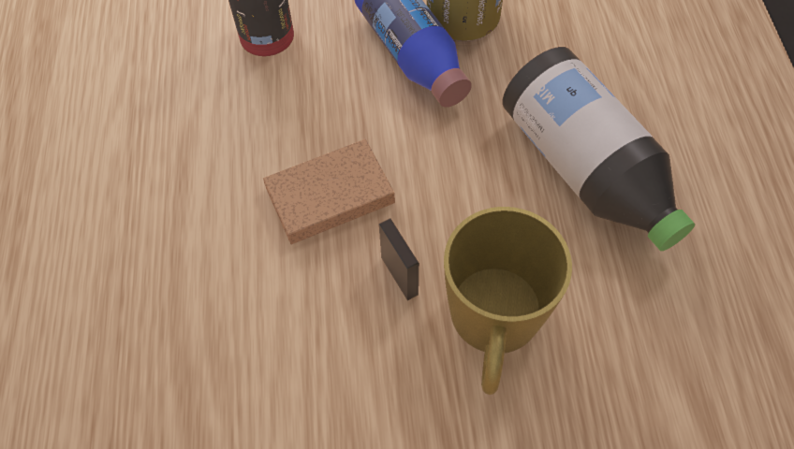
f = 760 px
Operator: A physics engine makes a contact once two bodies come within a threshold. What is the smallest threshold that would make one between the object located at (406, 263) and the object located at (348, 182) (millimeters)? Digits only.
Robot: 38
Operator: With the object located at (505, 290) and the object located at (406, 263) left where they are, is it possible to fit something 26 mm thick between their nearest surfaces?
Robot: no
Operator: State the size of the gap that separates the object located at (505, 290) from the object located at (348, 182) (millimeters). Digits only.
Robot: 81
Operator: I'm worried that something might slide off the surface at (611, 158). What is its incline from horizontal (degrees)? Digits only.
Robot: 28
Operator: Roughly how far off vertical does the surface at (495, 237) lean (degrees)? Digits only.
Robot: 5
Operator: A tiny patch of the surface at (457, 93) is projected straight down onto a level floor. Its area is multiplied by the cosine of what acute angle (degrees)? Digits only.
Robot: 90
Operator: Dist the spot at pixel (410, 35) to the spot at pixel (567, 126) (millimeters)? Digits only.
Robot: 153
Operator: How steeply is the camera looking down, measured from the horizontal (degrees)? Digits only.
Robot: 61
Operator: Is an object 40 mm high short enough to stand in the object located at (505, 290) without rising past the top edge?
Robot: yes
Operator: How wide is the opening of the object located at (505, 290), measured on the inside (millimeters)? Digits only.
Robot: 74
